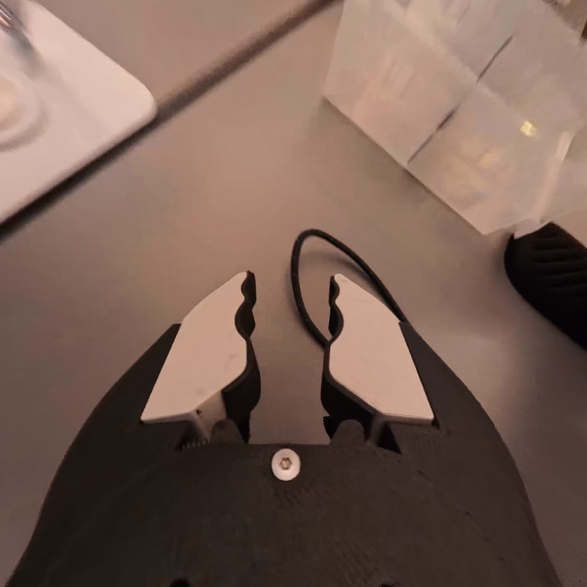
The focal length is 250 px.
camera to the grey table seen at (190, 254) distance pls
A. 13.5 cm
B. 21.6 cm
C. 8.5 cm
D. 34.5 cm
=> B
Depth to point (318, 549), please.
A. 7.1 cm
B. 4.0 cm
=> B
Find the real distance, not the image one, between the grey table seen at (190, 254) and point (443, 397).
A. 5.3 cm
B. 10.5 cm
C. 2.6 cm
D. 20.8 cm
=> D
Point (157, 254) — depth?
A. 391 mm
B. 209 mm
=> B
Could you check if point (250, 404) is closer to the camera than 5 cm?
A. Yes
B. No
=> B
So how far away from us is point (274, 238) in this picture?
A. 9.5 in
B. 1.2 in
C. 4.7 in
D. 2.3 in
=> A
